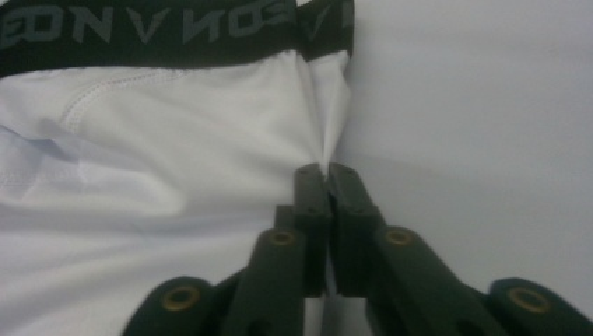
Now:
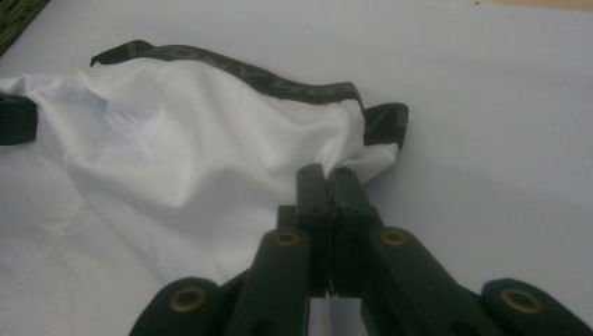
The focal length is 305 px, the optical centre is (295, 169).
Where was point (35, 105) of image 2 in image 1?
out of view
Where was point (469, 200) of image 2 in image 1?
[402, 84]
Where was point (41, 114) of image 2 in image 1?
out of view
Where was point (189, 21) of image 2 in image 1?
out of view
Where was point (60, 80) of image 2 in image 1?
out of view
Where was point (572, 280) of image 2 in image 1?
[513, 145]
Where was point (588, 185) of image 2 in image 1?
[520, 48]
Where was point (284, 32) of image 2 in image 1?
out of view
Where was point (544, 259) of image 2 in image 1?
[484, 129]
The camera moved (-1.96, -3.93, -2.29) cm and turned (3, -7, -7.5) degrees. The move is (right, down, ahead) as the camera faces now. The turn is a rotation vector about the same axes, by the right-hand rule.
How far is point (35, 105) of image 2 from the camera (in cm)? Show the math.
Same point in image 1: out of view, so can't triangulate
Depth ≈ 13.1 cm
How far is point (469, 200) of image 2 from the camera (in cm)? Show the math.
Same point in image 1: (402, 84)
Lens distortion: small
Corrected for the turn = (402, 84) rotated by (-3, 7, 7.5) degrees = (454, 115)
Parallax in y = 115 - 200 = -85 px
Pixels from centre = 115 - 169 = -54 px
Depth = (focal length · move down - pixels from centre · move ahead) / parallax = (305 · (-3.93) - (-54) · (-2.29)) / (-85) = (-1198.65 - 123.66) / (-85) = -1322.31 / (-85) = 15.6 cm
